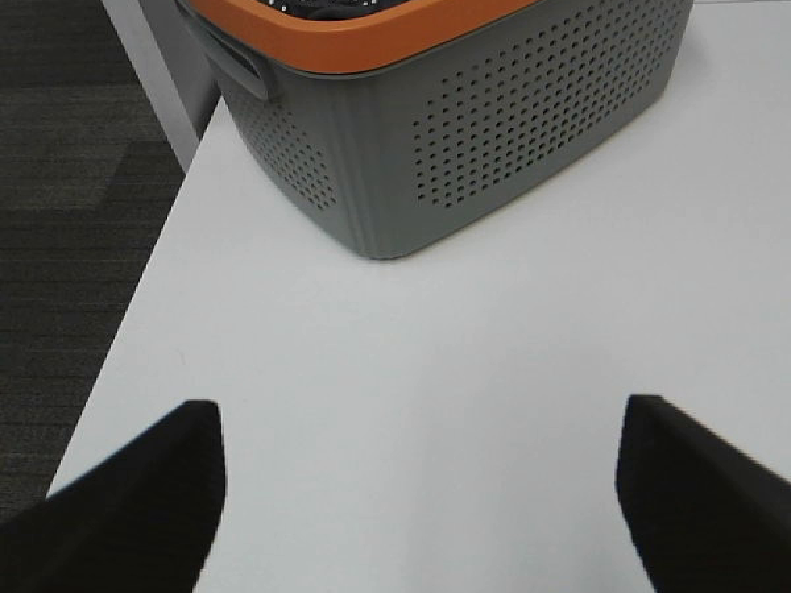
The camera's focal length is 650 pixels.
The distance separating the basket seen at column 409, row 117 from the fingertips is 27.9 centimetres.
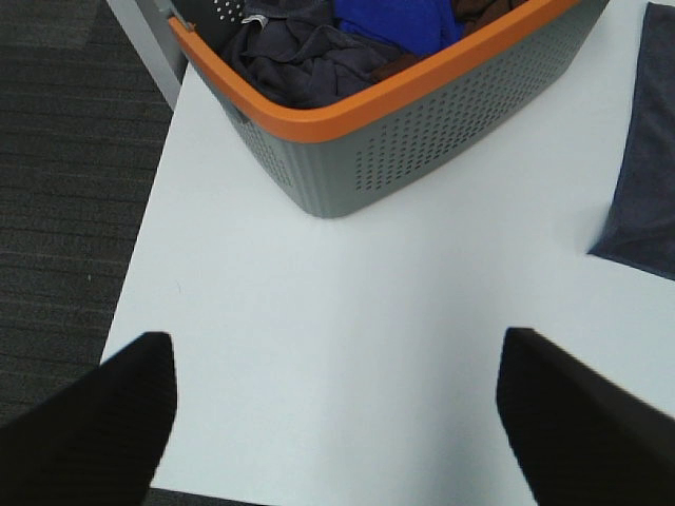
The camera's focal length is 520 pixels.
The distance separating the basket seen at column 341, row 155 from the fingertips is 26.8 centimetres.
